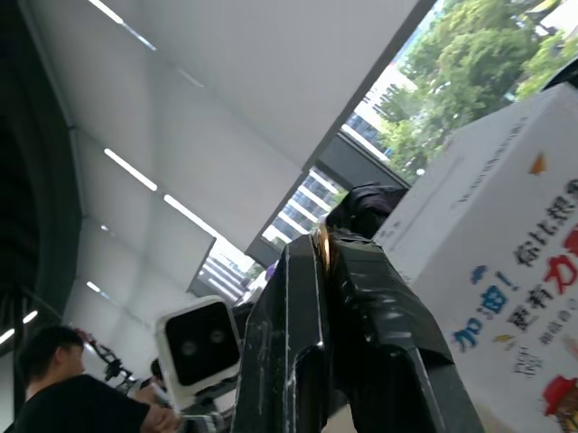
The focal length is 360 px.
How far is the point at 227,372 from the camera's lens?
0.209 m

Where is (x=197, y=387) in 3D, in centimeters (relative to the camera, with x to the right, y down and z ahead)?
(-4.9, 9.8, 20.1)

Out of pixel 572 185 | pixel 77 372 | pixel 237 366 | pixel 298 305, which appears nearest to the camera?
pixel 298 305

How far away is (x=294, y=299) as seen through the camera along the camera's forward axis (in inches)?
2.53

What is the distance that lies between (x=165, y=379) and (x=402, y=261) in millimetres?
151

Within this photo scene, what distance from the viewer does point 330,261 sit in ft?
0.261

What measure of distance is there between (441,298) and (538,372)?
6.1cm

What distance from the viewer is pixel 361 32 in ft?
2.735

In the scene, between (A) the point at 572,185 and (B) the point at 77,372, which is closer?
(A) the point at 572,185

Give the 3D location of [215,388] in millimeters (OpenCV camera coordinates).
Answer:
(-39, 99, 203)

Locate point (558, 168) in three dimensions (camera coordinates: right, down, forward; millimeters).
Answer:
(134, -24, 171)

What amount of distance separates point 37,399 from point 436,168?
1.142 m

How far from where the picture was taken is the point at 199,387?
0.201m

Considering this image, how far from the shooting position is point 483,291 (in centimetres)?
17.6

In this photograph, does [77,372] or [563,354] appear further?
[77,372]

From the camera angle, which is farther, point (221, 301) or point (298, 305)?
point (221, 301)

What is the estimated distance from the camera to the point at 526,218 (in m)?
0.173

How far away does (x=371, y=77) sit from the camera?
0.893 meters

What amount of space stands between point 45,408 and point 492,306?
113.2 cm

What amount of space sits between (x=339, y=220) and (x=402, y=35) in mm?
498

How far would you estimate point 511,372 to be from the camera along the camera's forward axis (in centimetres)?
17.6

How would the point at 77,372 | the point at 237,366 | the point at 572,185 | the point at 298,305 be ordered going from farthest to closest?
the point at 77,372, the point at 237,366, the point at 572,185, the point at 298,305

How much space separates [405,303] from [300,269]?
2.1cm
